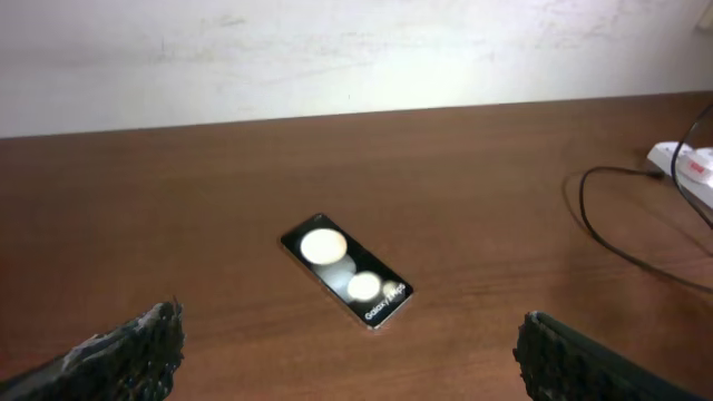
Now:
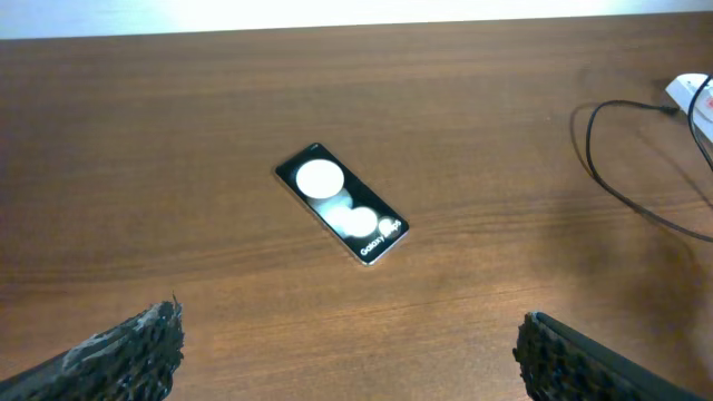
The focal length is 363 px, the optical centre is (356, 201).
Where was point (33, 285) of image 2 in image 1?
[26, 359]
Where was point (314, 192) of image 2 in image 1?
[318, 258]
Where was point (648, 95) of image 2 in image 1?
[633, 163]
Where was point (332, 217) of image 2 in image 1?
[336, 283]
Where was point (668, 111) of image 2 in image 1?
[655, 176]
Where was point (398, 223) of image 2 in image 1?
[402, 286]
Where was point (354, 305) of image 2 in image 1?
[360, 374]
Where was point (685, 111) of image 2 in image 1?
[669, 174]
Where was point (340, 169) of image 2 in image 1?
[343, 237]
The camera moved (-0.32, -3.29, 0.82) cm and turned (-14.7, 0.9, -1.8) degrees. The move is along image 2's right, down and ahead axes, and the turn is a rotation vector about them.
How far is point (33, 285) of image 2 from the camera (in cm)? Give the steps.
In image 1: (26, 359)
Lens distortion: small
Corrected for the turn = (26, 359) rotated by (14.7, -0.9, 1.8) degrees = (36, 249)
Shift in y = 249 - 285 = -36 px
Pixels from centre = 249 - 201 = 48 px
Depth = (focal length * move down - pixels from centre * move ahead) / shift = (363 * (-3.29) - 48 * 0.82) / (-36) = (-1194.27 - 39.36) / (-36) = -1233.63 / (-36) = 34.3 cm
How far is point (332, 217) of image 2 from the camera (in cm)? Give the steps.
In image 1: (336, 283)
Lens distortion: small
Corrected for the turn = (336, 283) rotated by (14.7, -0.9, 1.8) degrees = (330, 188)
Shift in y = 188 - 217 = -29 px
Pixels from centre = 188 - 201 = -13 px
Depth = (focal length * move down - pixels from centre * move ahead) / shift = (363 * (-3.29) - (-13) * 0.82) / (-29) = (-1194.27 - (-10.66)) / (-29) = -1183.61 / (-29) = 40.8 cm
